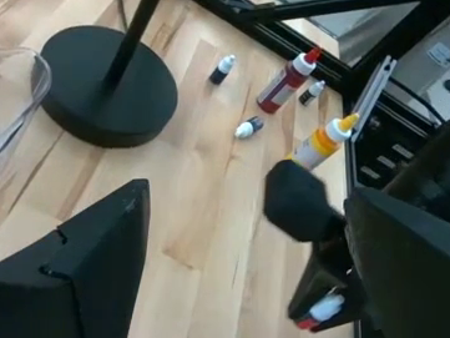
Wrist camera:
Q1. Ignoring left-right and up-down, how far ahead of the fingers along the approach axis is the red bottle at pixel 291,79 in m?
A1. Around 0.430 meters to go.

Q2. Please estimate how far the yellow bottle at pixel 320,145 lies ahead of the gripper tips along its pointing axis. Give it in m.
A2. 0.352 meters more.

Q3. Operator question: is the yellow bottle at pixel 320,145 on the right of the gripper?
A3. Yes

Q4. left or right of the gripper, the red bottle at pixel 291,79?
A4. Right for the red bottle at pixel 291,79.

